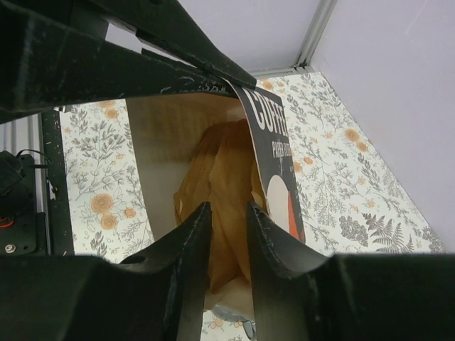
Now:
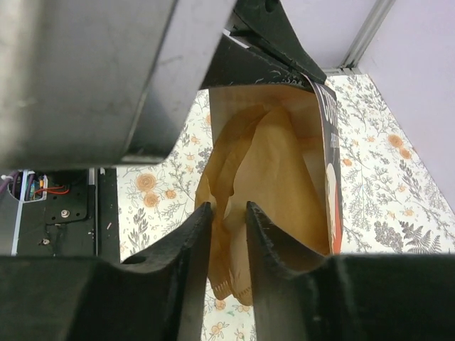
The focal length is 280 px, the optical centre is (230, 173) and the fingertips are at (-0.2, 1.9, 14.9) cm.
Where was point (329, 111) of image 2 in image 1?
[267, 117]
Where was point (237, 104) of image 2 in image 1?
[169, 118]
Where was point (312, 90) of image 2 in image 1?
[237, 97]
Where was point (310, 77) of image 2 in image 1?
[234, 81]
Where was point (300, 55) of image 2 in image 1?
[215, 56]
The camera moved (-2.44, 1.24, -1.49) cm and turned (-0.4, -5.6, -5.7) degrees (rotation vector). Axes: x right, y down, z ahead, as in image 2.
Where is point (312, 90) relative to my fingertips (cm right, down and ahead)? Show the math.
In image 1: (237, 97)
Lens distortion: small
With the camera's turn undone = (237, 97) rotated by (0.4, 5.6, 5.7) degrees = (272, 97)
Parallax in x = 272 - 312 = -40 px
Pixels from centre = 272 - 230 = 42 px
Depth = (focal length × move right - pixels from centre × move ahead) / parallax = (280 × (-2.44) - 42 × (-1.49)) / (-40) = (-683.2 - (-62.58)) / (-40) = -620.62 / (-40) = 15.5 cm
Right of the camera = (x - centre x) × depth / focal length = (312 - 230) × 15.5 / 280 = 4.5 cm
Down from the camera = (y - centre y) × depth / focal length = (90 - 173) × 15.5 / 280 = -4.6 cm
Offset = (right, down, depth) - fingertips = (4.5, -4.6, 15.5) - (-0.2, 1.9, 14.9) = (4.7, -6.5, 0.6) cm
Would the fingertips close on that exact spot? no
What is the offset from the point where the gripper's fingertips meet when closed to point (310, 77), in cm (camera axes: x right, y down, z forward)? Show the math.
In image 1: (234, 81)
Lens distortion: small
With the camera's turn undone = (234, 81) rotated by (0.4, 5.6, 5.7) degrees = (271, 80)
Parallax in x = 271 - 310 = -39 px
Pixels from centre = 271 - 230 = 41 px
Depth = (focal length × move right - pixels from centre × move ahead) / parallax = (280 × (-2.44) - 41 × (-1.49)) / (-39) = (-683.2 - (-61.09)) / (-39) = -622.11 / (-39) = 16.0 cm
Right of the camera = (x - centre x) × depth / focal length = (310 - 230) × 16.0 / 280 = 4.6 cm
Down from the camera = (y - centre y) × depth / focal length = (77 - 173) × 16.0 / 280 = -5.5 cm
Offset = (right, down, depth) - fingertips = (4.6, -5.5, 16.0) - (-0.2, 1.9, 14.9) = (4.8, -7.4, 1.1) cm
Would the fingertips close on that exact spot? no
